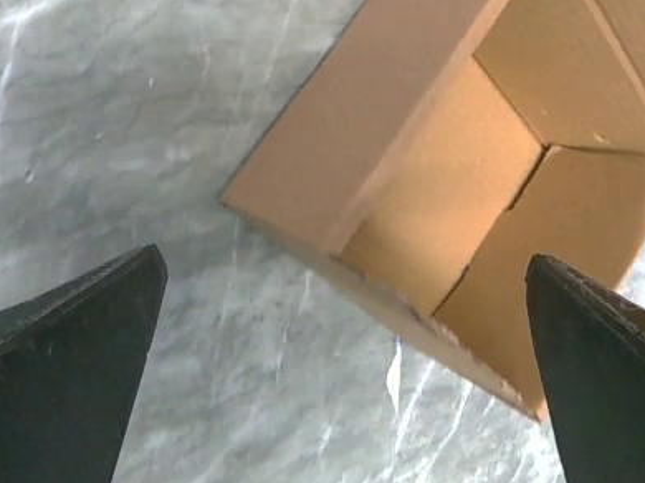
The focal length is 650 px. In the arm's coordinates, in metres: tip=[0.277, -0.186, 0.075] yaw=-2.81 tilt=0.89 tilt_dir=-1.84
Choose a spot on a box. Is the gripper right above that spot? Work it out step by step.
Box: pixel (513, 93)
Going straight down, the gripper lands at: (312, 251)
Gap right in the picture ≈ 0.113 m
Gap up in the picture ≈ 0.035 m
Picture right, in the arm's axes = (cos(yaw), sin(yaw)) = (cos(-2.81), sin(-2.81)) = (-0.946, -0.326)
Picture up, in the arm's axes = (-sin(yaw), cos(yaw)) = (0.326, -0.946)
Move = gap right × picture right + gap up × picture up = 0.113 × (-0.946, -0.326) + 0.035 × (0.326, -0.946) = (-0.095, -0.070) m
New position = tip + move = (0.277, -0.186) + (-0.095, -0.070) = (0.182, -0.256) m
Distance to move = √((-0.095)² + (-0.070)²) = 0.118 m
Lined up (within 0.02 m)? 0.118 ≥ 0.02, so no
